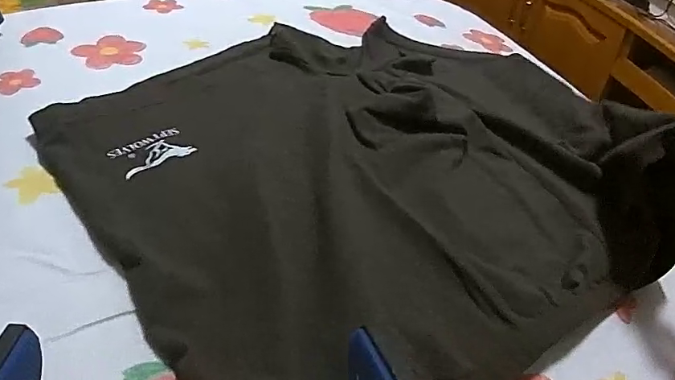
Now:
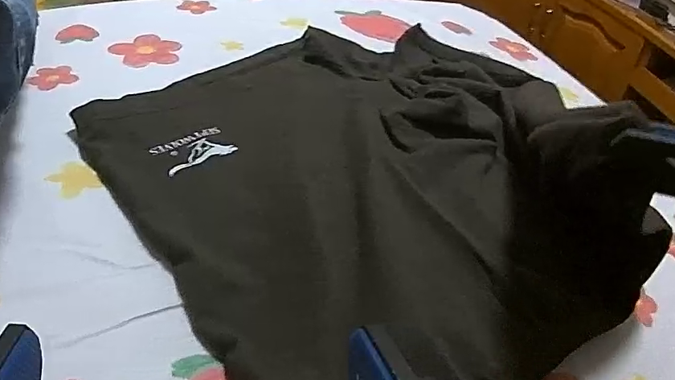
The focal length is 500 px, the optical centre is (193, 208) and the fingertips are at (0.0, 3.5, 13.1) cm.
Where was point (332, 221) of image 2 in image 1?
[291, 222]
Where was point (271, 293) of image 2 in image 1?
[224, 298]
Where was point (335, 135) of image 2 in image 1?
[298, 133]
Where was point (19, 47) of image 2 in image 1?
out of view
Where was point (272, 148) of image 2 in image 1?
[232, 148]
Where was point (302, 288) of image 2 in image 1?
[257, 292]
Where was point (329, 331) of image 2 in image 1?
[286, 335]
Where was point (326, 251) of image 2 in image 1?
[283, 253]
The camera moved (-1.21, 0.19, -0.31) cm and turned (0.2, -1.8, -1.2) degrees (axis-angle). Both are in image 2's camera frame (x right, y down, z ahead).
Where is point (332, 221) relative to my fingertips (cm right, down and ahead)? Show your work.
Same point in image 1: (291, 222)
Lens distortion: too large to triangulate
Estimated depth ~ 19.9 cm
Right of the camera ~ 5.7 cm
Down from the camera ~ 0.5 cm
From the fingertips = (right, down, depth) - fingertips = (5.7, 0.5, 19.9) - (0.0, 3.5, 13.1) = (5.7, -3.0, 6.8) cm
Is that point where the fingertips would close? no
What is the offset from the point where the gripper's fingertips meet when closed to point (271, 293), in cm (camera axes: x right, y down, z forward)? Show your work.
Same point in image 1: (224, 298)
Lens distortion: small
Corrected for the turn = (224, 298) rotated by (-0.2, 1.8, 1.2) degrees = (238, 301)
Shift in x = 238 - 271 = -33 px
Pixels from centre = 238 - 193 = 45 px
Depth = (focal length * move right - pixels from centre * move ahead) / shift = (500 * (-1.21) - 45 * (-0.31)) / (-33) = (-605 - (-13.95)) / (-33) = -591.05 / (-33) = 17.9 cm
Right of the camera = (x - centre x) * depth / focal length = (271 - 193) * 17.9 / 500 = 2.8 cm
Down from the camera = (y - centre y) * depth / focal length = (293 - 208) * 17.9 / 500 = 3.0 cm
From the fingertips = (right, down, depth) - fingertips = (2.8, 3.0, 17.9) - (0.0, 3.5, 13.1) = (2.8, -0.5, 4.8) cm
Is that point where the fingertips would close? no
